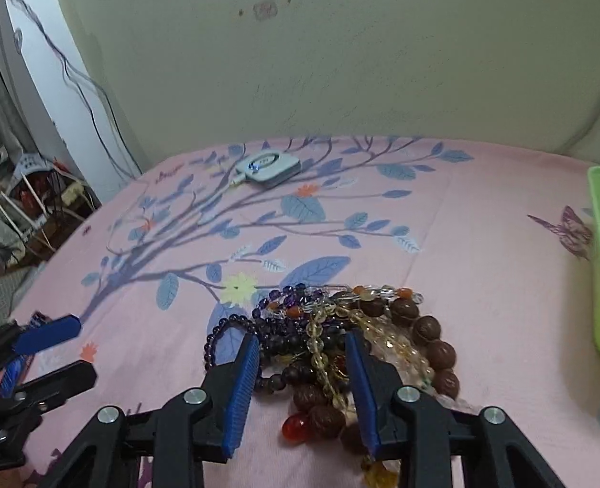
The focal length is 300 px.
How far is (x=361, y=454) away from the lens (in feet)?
0.360

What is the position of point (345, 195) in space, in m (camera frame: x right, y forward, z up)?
(0.045, 0.285, 0.048)

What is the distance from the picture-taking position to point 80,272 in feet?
1.132

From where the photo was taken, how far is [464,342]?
13.9 cm

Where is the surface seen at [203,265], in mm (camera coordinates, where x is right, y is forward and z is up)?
(-88, 260, -19)

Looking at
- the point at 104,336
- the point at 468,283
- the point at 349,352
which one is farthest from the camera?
the point at 104,336

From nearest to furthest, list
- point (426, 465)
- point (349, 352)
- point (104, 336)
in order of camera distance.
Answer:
point (426, 465), point (349, 352), point (104, 336)

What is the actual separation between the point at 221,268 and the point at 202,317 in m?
0.052

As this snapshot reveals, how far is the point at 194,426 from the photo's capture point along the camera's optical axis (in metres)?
0.064

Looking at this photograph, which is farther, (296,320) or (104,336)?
(104,336)

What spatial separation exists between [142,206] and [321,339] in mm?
419

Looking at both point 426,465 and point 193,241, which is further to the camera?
point 193,241

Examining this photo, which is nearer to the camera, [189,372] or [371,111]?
[189,372]

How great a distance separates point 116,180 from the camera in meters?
0.685

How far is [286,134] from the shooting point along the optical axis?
440 mm

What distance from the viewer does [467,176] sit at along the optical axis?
26.0 centimetres

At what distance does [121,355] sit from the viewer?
0.203 metres

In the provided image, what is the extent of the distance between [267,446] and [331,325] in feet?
0.244

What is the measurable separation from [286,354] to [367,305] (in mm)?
52

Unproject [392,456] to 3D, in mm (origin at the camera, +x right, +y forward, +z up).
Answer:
(25, 60, -55)

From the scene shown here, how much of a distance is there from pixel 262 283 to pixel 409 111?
0.887 feet

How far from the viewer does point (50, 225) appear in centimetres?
57.6

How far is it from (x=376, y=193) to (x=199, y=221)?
19.8cm
